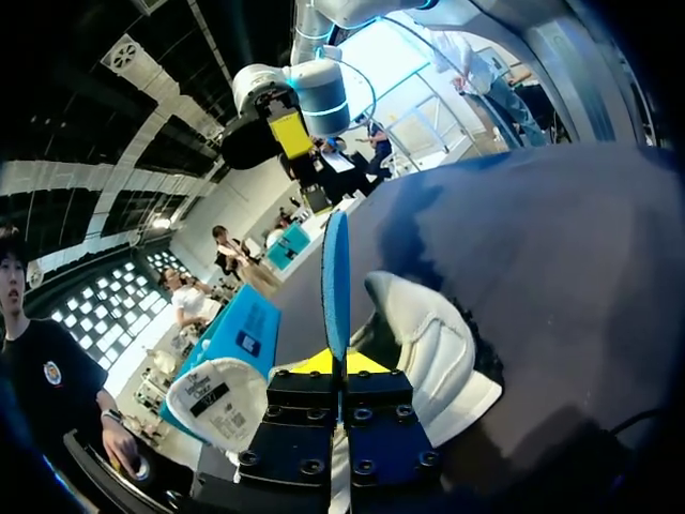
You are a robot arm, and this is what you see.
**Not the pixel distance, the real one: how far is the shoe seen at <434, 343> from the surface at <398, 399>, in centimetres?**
4.3 cm

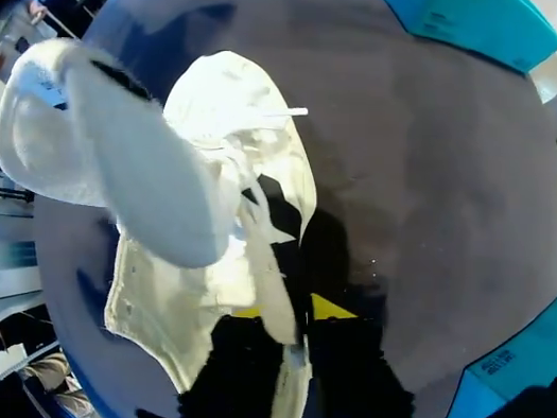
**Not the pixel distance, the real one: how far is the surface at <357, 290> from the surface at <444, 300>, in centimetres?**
9.3 cm

